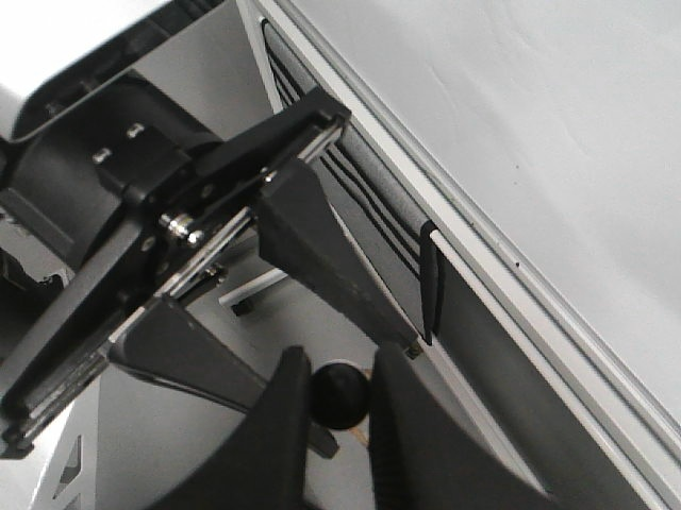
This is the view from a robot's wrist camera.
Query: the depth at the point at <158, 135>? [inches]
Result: roughly 5.9 in
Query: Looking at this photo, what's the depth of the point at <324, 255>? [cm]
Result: roughly 16.9 cm
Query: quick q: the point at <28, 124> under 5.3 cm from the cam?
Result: no
